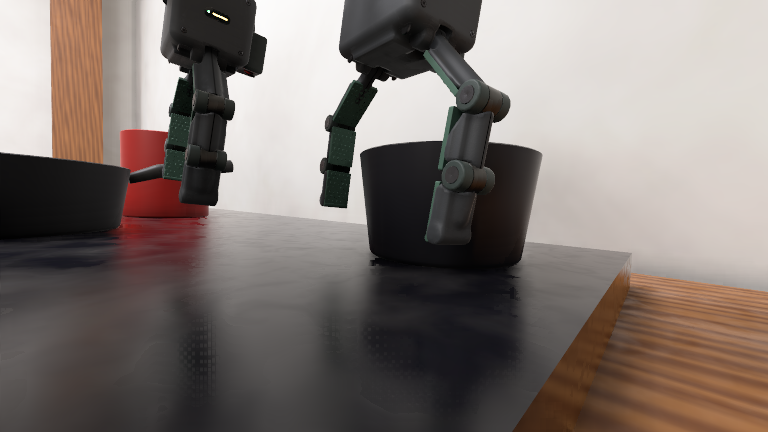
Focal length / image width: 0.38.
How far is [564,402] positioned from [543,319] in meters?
0.033

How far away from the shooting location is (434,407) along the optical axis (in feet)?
0.238

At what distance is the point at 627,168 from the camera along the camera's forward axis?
0.458 meters

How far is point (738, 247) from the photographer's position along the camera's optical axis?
386 mm

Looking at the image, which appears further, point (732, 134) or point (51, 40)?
point (51, 40)

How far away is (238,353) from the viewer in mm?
95

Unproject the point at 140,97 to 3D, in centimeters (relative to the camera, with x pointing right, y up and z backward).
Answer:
(-213.4, 103.8, -269.0)

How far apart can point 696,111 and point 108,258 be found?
2.188ft

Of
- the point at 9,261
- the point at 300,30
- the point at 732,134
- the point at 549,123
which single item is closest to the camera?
the point at 9,261

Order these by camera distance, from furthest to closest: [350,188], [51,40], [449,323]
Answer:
[51,40] → [350,188] → [449,323]

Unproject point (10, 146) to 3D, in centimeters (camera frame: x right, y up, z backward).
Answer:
(-278.2, 51.8, -228.7)

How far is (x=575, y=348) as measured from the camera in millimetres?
116

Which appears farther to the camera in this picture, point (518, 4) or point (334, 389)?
point (518, 4)

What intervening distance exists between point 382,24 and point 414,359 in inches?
7.49

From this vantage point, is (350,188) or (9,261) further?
(350,188)

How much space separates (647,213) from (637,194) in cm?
3.0

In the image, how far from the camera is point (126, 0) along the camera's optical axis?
2.723 meters

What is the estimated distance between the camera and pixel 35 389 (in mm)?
74

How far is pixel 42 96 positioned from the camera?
7.840ft

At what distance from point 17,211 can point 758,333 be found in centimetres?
63.5

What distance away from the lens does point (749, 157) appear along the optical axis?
0.379 metres

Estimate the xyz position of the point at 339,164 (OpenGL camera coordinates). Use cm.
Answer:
(-4.2, 4.8, -28.8)

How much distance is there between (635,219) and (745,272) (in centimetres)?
12.4
